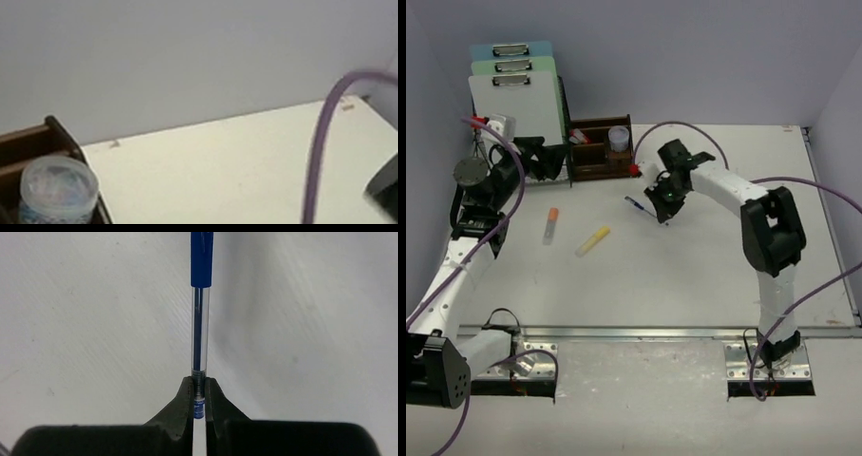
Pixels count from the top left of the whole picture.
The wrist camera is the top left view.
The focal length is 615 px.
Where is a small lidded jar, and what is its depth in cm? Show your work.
Location: (58, 202)
Edges: (20, 202), (97, 207)
Apparent span = √((97 − 20)² + (207 − 202)²) = 77 px
Physical span ≈ 5.8 cm
Distance from the camera = focal length × physical span ÷ apparent span = 615 × 5.8 ÷ 77 = 46.3 cm
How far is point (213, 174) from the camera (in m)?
0.741
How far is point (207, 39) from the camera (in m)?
0.710
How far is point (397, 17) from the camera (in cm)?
87.9
